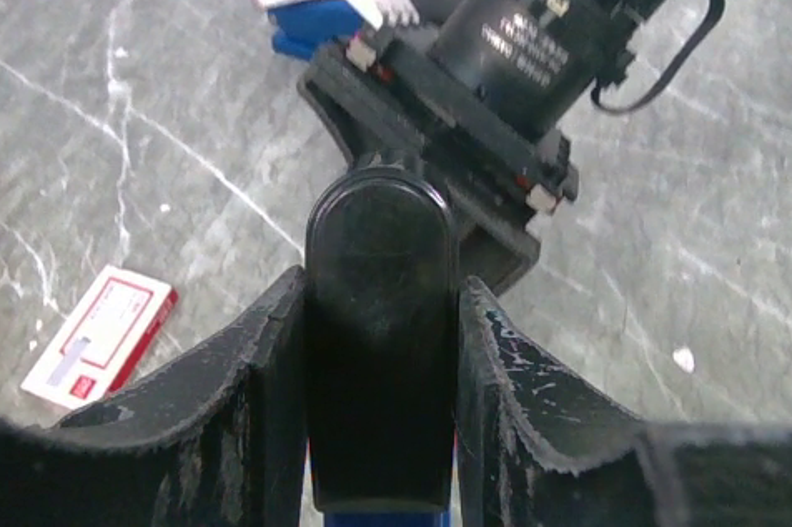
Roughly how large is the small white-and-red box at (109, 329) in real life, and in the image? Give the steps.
Real span ≈ 6.8 cm
Edge pixels: (59, 405), (144, 276)
Span in pixels = sqrt((144 - 59)^2 + (405 - 276)^2) = 154 px
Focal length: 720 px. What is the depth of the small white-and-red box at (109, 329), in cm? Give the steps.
Distance from the camera = focal length * real span / span in pixels = 720 * 6.8 / 154 = 31.8 cm
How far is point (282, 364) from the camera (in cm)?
10.8
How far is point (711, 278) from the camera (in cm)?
34.1
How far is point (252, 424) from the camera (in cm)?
9.0
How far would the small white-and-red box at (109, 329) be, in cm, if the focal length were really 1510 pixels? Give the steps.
Distance from the camera = focal length * real span / span in pixels = 1510 * 6.8 / 154 = 66.7 cm
